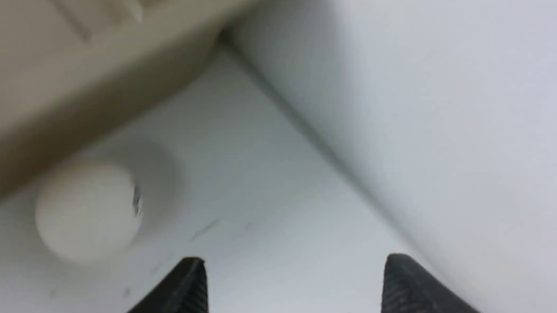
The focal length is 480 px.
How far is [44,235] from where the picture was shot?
0.191 meters

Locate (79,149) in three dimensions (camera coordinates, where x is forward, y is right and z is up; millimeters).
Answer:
(239, -99, 3)

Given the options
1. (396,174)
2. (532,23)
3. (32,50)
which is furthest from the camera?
(32,50)

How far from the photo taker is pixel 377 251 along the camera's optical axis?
0.841 feet

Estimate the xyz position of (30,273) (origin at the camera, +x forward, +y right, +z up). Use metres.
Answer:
(0.211, -0.109, -0.052)

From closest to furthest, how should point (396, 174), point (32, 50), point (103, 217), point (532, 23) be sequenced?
point (532, 23)
point (103, 217)
point (396, 174)
point (32, 50)

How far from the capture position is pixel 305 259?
24.4 cm

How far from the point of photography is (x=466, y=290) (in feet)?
0.804

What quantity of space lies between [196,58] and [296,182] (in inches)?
3.34

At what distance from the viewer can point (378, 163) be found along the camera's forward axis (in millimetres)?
241

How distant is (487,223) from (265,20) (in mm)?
144

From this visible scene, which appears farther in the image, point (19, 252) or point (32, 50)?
point (32, 50)

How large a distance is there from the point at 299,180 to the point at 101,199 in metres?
0.108

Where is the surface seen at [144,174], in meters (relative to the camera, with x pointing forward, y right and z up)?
(0.244, -0.068, -0.009)

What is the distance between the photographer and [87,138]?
9.20 inches

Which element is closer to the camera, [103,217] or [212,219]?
[103,217]

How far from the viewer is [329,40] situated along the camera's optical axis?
219 millimetres

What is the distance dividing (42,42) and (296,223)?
6.69 inches

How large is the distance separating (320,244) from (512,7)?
145 mm

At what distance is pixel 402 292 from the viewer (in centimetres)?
9.9

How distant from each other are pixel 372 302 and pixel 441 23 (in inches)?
5.56

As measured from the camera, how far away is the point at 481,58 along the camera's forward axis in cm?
16.8

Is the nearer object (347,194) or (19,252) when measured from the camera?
(19,252)
